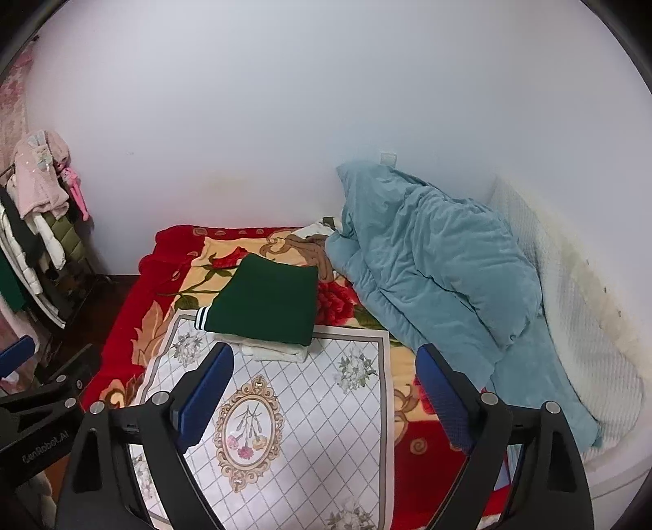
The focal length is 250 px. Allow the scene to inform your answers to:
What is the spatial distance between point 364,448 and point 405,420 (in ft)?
0.615

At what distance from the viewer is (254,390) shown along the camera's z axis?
790 mm

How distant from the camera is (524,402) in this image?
2.251 feet

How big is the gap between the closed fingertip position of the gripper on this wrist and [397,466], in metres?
0.827

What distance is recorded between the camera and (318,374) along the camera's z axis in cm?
88.5

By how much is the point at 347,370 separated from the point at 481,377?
1.852ft

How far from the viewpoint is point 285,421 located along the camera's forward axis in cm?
73.0

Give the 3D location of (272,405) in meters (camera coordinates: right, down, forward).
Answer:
(-0.191, 0.471, 0.765)

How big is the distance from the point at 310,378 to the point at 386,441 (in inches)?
14.47

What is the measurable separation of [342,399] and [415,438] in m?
0.310

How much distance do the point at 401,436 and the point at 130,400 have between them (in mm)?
988

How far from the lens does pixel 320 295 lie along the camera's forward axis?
1.202m

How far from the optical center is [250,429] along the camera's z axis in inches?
26.87

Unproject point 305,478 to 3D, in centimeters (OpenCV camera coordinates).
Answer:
(-7.1, 65.6, 58.6)

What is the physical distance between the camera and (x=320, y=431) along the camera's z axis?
2.354ft

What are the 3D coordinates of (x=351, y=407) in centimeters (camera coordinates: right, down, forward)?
(8.7, 49.0, 79.6)

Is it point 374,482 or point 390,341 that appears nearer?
point 374,482

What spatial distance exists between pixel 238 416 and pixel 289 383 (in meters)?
0.229

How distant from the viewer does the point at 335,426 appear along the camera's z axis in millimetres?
737

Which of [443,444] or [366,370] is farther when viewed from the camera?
[366,370]

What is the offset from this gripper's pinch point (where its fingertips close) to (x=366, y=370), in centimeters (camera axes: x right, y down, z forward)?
(15.0, 35.8, 79.1)

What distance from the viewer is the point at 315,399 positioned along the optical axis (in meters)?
0.806
